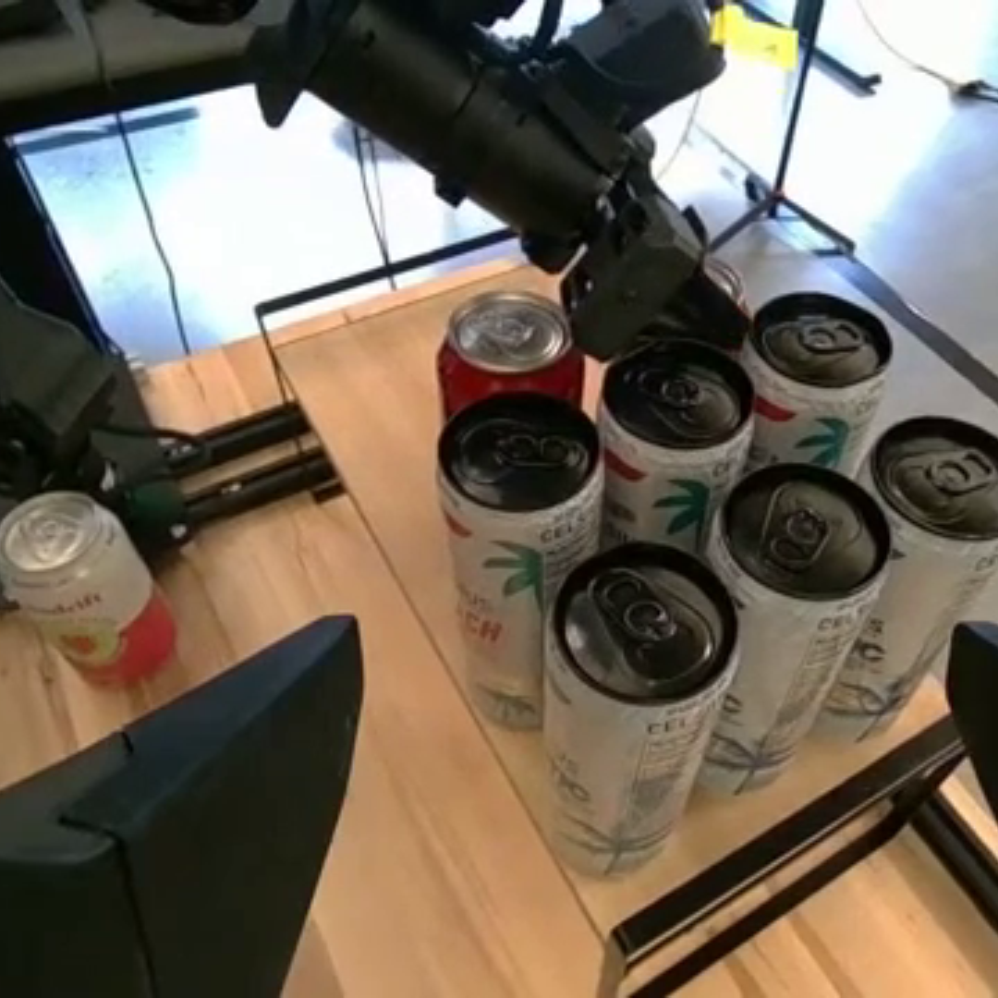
Would a gripper starting at the left edge of the image have more or less risk of hitting the raspberry can at (73,572) than one at the right edge? Return JSON. Answer: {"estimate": "more"}
If I tell you to grab whichever is farther left in the image, which do you take, the silver can at (949,480) or the red can at (511,347)? Return JSON. Answer: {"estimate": "the red can"}
If the silver can at (949,480) and the red can at (511,347) swapped places, which one would move rightward in the picture, the silver can at (949,480) or the red can at (511,347)? Return JSON. Answer: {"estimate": "the red can"}
Moving sideways, through which edge could the raspberry can at (73,572) leave the frame only after the longer trip: right or left? Return JSON. Answer: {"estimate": "right"}
Once the picture is rotated 180 degrees, which would have the larger top-origin y pixel value, the raspberry can at (73,572) or the red can at (511,347)? Return JSON. Answer: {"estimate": "the red can"}
